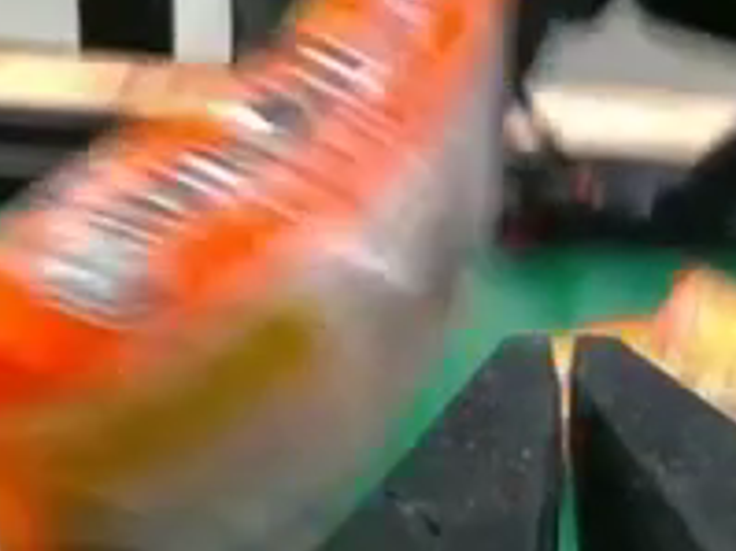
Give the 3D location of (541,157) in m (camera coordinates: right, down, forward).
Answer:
(0.082, -0.056, 0.557)

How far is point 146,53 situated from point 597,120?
43.0cm

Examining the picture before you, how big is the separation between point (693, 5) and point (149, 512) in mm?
182

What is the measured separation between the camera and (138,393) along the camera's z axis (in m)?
0.11

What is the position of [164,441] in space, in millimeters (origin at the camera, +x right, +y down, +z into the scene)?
(-18, 15, 113)

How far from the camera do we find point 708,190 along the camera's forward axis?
51.9 centimetres

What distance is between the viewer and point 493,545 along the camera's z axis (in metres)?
0.07

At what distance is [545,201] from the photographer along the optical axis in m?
0.53

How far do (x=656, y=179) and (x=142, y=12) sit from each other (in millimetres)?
514

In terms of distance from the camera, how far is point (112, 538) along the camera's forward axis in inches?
4.65

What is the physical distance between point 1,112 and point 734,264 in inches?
14.01

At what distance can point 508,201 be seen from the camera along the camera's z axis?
0.53 m

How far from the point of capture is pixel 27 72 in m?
0.65

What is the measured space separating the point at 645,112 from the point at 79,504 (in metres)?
0.57

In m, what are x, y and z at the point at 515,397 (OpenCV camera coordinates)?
(0.011, 0.009, 0.091)

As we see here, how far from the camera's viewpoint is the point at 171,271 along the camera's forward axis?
0.11 metres

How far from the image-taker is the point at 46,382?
0.358 ft
